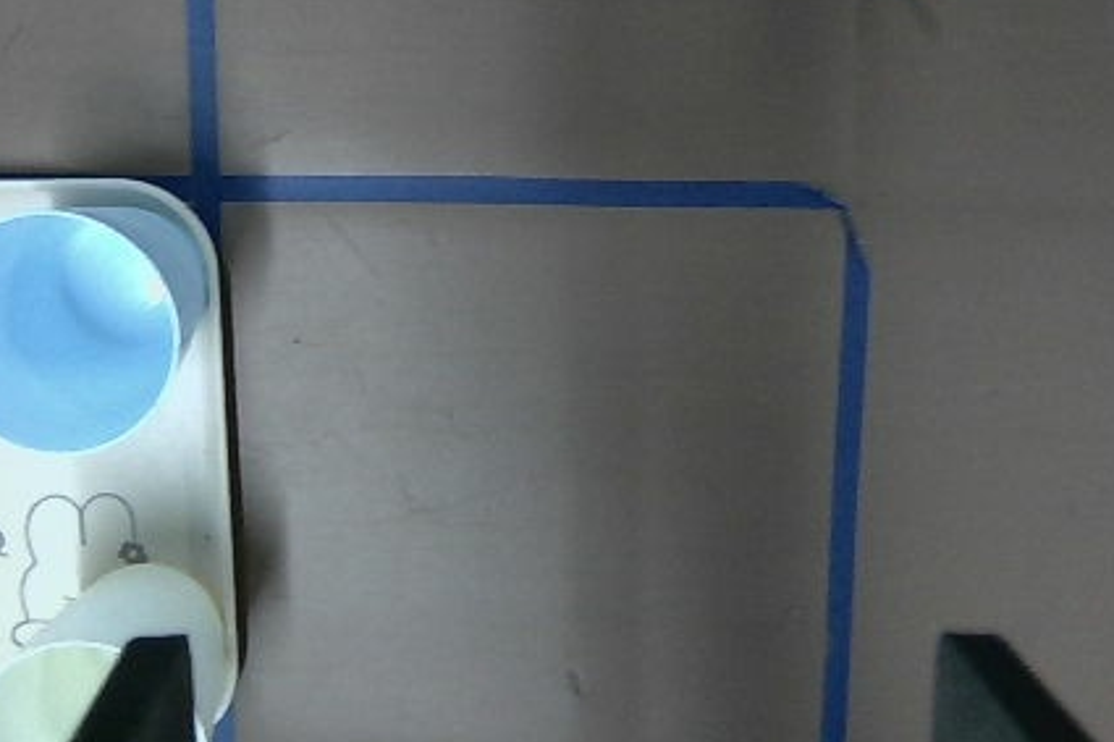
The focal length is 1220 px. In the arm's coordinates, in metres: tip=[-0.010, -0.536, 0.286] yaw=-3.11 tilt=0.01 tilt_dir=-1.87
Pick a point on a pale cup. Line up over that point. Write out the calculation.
Pale cup: pixel (56, 711)
Where the gripper would land: (518, 296)
Error right in the image ≈ -0.169 m
Error up in the image ≈ -0.143 m
Image right, in the arm's axes = (cos(yaw), sin(yaw)) = (cos(-3.11), sin(-3.11)) = (-1.000, -0.032)
Image up, in the arm's axes = (-sin(yaw), cos(yaw)) = (0.032, -1.000)
Move = error right · image right + error up · image up = -0.169 · (-1.000, -0.032) + (-0.143) · (0.032, -1.000) = (0.164, 0.148) m
Goal = tip + move = (-0.010, -0.536) + (0.164, 0.148) = (0.154, -0.388) m
Length of the move = √(0.164² + 0.148²) = 0.221 m
Lined up already (within 0.02 m)? 0.221 ≥ 0.02, so no
